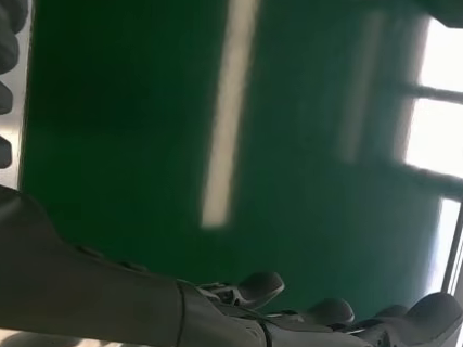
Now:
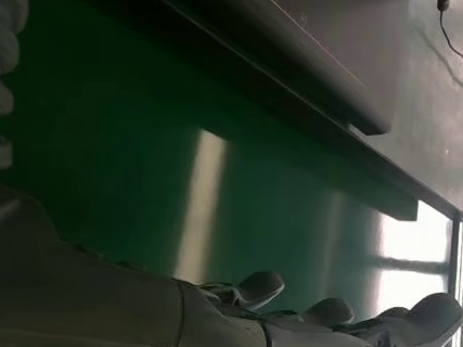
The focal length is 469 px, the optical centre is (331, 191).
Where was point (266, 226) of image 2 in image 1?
[326, 0]
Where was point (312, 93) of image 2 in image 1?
out of view
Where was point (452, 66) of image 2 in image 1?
out of view
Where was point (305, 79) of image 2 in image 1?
out of view
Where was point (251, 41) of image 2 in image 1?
out of view
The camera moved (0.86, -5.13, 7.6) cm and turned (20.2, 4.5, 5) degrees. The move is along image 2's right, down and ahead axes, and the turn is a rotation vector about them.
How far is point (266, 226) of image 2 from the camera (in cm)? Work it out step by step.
In image 1: (326, 0)
Lens distortion: small
Corrected for the turn = (326, 0) rotated by (-20.2, -4.5, -5) degrees = (282, 177)
Parallax in y = 177 − 226 = -49 px
Pixels from centre = 177 − 191 = -14 px
Depth = (focal length × move down − pixels from centre × move ahead) ÷ parallax = (469 × (-5.13) − (-14) × 7.6) ÷ (-49) = (-2405.97 − (-106.4)) ÷ (-49) = -2299.57 ÷ (-49) = 46.9 cm
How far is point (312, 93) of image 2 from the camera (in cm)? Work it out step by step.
In image 1: out of view, so can't triangulate
Depth by eye ≈ 41.0 cm
